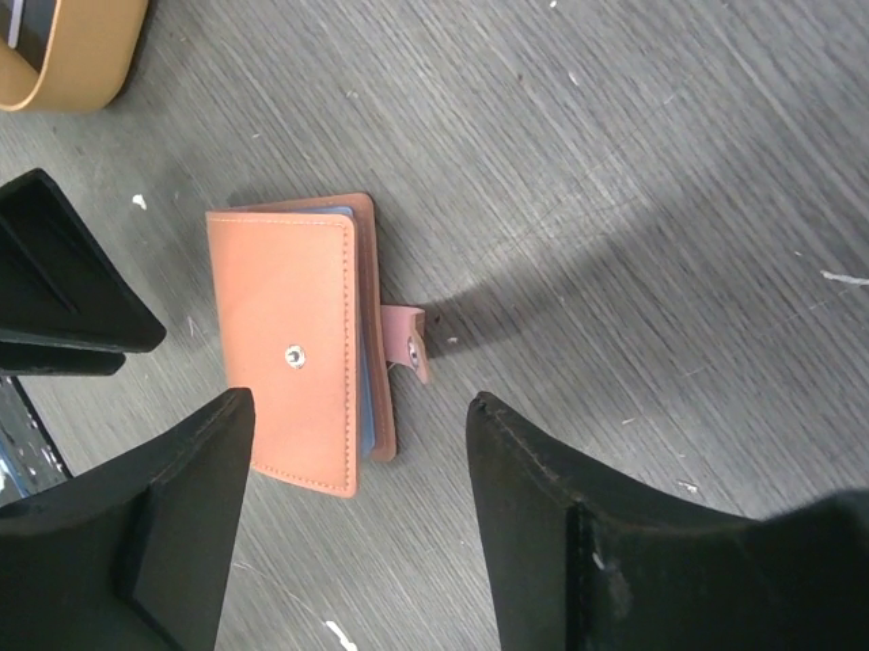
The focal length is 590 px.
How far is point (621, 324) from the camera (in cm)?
17.7
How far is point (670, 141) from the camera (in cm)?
15.9
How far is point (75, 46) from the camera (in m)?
0.23
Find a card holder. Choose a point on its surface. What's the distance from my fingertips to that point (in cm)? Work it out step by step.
Where the fingertips would meet: at (355, 404), depth ≈ 14.9 cm
Card holder: at (312, 335), depth ≈ 21.4 cm
Ahead = object depth − fingertip depth = 21.4 − 14.9 = 6.5 cm
Right of the fingertips ≈ -1.7 cm
Down from the fingertips ≈ -1.7 cm
Distance = √(ahead² + right² + down²) = √(6.5² + (-1.7)² + (-1.7)²) = 6.9 cm
